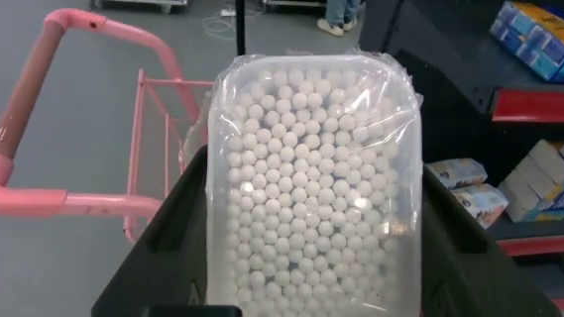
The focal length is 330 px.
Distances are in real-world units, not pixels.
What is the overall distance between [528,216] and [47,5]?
3070 millimetres

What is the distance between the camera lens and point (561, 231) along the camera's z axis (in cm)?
81.7

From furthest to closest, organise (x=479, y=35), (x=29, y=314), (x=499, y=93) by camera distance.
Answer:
1. (x=29, y=314)
2. (x=479, y=35)
3. (x=499, y=93)

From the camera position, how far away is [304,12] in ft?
8.66

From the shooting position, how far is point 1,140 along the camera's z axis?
15.35 inches

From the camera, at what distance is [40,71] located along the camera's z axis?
485 millimetres

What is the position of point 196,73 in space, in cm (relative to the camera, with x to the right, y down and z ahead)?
(-52.4, -51.9, 203.4)

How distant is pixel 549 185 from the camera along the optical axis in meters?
0.72

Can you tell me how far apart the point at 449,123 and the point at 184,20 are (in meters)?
2.20

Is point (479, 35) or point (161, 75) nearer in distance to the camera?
point (479, 35)

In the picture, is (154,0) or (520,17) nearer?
(520,17)

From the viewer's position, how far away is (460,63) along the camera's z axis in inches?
19.01

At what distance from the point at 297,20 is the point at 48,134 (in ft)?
6.07

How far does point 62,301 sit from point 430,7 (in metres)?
1.34

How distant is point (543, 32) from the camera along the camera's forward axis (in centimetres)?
45.7

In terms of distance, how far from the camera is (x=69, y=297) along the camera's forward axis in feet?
3.56

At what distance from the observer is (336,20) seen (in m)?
2.34

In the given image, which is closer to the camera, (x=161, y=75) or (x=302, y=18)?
(x=161, y=75)

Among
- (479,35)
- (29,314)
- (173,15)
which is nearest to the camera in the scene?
(479,35)

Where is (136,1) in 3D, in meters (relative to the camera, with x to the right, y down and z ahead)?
(-0.997, -1.074, 2.268)

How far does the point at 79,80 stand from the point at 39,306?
127.2 cm

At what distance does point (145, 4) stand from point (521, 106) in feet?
8.56

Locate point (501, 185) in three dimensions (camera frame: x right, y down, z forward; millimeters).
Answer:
(566, 71, 846)
